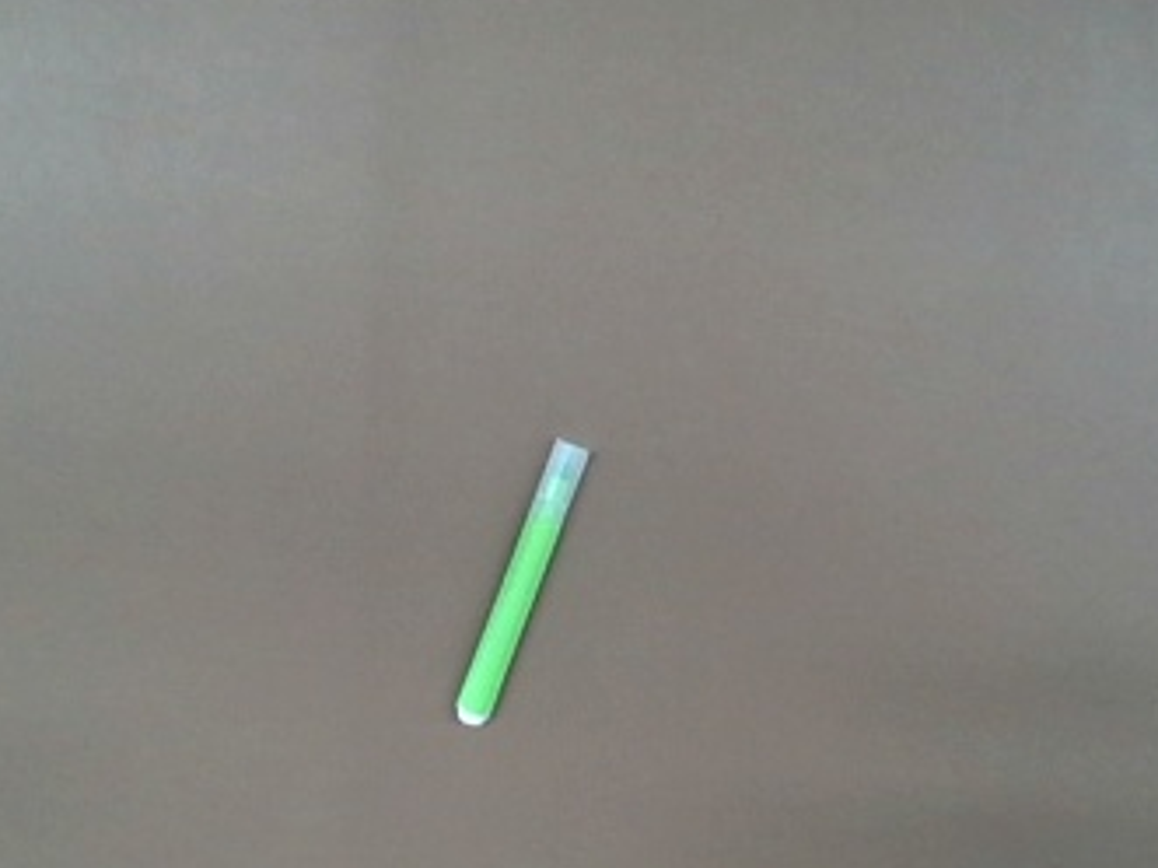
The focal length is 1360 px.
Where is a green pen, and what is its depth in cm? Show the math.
Position in the image: (568, 463)
Edge pixels: (469, 721), (573, 446)
Apparent span = √((573 - 469)² + (721 - 446)²) = 294 px
Physical span ≈ 13.1 cm
Depth = focal length × physical span / apparent span = 1360 × 13.1 / 294 = 60.6 cm
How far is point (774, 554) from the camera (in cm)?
59.7
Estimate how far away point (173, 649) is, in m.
0.608
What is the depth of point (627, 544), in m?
0.597
